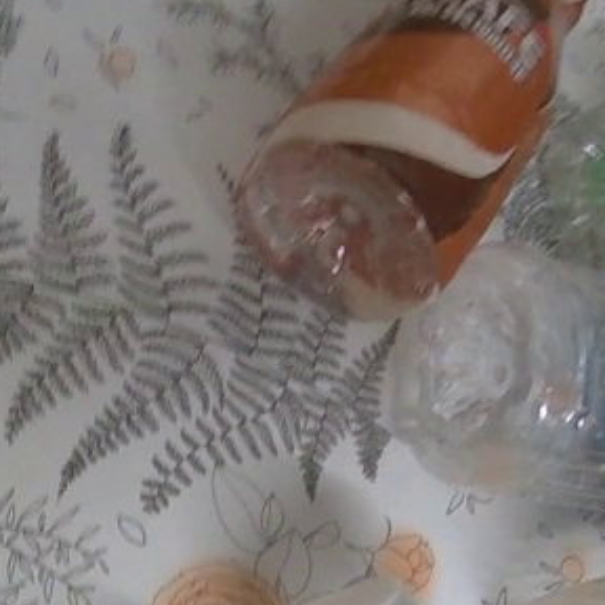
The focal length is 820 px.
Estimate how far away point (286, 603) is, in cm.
21.6
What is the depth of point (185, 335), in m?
0.22
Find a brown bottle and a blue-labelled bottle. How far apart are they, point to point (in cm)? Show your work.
Brown bottle: at (383, 175), depth ≈ 17.5 cm
Blue-labelled bottle: at (551, 381), depth ≈ 18.2 cm
Difference in the image plane ≈ 5.9 cm
Depth difference = 18.2 - 17.5 = 0.7 cm
Straight-line distance = √(difference in the image plane² + depth difference²) = √(5.9² + 0.7²) = 5.9 cm
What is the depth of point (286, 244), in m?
0.21
